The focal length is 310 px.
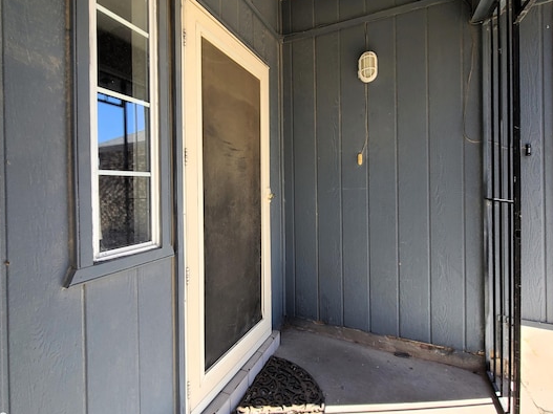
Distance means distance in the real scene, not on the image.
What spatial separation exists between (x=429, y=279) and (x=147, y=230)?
2.07 meters

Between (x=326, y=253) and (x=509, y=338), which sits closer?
(x=509, y=338)

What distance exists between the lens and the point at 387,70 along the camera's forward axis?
2361mm

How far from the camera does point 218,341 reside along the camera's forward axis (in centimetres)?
178

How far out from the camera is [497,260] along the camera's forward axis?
2228 millimetres

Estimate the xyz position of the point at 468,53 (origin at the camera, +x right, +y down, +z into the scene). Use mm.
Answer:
(1360, -1095, 2201)

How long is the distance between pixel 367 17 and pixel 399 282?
208 centimetres

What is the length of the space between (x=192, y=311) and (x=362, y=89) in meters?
2.03

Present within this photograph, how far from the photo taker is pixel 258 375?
6.91 ft

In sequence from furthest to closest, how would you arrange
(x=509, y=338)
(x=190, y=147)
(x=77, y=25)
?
(x=509, y=338), (x=190, y=147), (x=77, y=25)

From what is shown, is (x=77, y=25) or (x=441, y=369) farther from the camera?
(x=441, y=369)

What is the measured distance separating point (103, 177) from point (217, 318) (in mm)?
1042

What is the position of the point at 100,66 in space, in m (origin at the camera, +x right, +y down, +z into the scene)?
(-0.64, -0.51, 1.05)

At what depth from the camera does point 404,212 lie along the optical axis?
94.9 inches

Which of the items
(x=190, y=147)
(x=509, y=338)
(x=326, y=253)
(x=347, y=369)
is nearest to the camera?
(x=190, y=147)

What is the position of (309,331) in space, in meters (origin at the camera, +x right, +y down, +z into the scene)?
(0.27, 1.06, 2.73)

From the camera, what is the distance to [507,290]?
222cm

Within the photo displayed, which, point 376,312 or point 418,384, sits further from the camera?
point 376,312

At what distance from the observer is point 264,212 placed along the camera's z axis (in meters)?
2.37

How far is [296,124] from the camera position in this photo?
104 inches

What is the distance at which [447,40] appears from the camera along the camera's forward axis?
7.33 ft

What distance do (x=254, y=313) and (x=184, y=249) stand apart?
95 cm

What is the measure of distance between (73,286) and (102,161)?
43 centimetres
